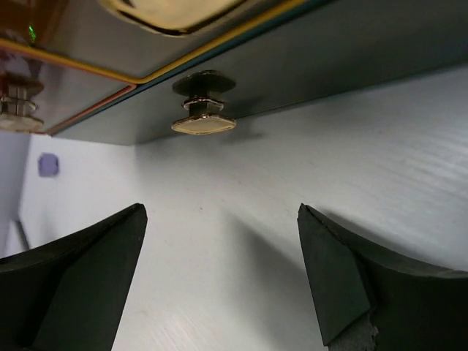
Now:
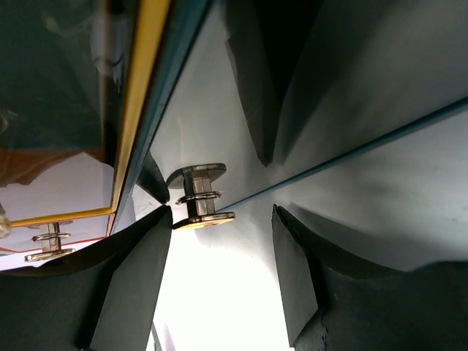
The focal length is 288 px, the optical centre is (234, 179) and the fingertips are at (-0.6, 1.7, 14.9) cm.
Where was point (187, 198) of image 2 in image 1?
[195, 101]
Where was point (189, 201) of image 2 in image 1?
[194, 104]
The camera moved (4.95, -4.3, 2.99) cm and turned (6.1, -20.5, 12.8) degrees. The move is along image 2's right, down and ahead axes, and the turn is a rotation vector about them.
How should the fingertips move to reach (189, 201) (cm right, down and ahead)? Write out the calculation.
In image 1: (194, 104)
Lens distortion: small
Corrected for the turn = (194, 104) rotated by (-6.1, 20.5, -12.8) degrees = (285, 135)
Shift in x = 285 − 189 = 96 px
Pixels from centre = 285 − 234 = 51 px
Depth = (focal length × move right − pixels from centre × move ahead) ÷ shift = (288 × 4.95 − 51 × 2.99) ÷ 96 = (1425.6 − 152.49) ÷ 96 = 1273.11 ÷ 96 = 13.3 cm
Right of the camera = (x − centre x) × depth ÷ focal length = (189 − 234) × 13.3 ÷ 288 = -2.1 cm
Down from the camera = (y − centre y) × depth ÷ focal length = (201 − 179) × 13.3 ÷ 288 = 1.0 cm
Offset = (right, down, depth) − fingertips = (-2.1, 1.0, 13.3) − (-0.6, 1.7, 14.9) = (-1.5, -0.7, -1.6) cm
Is that point where the fingertips would close? maybe
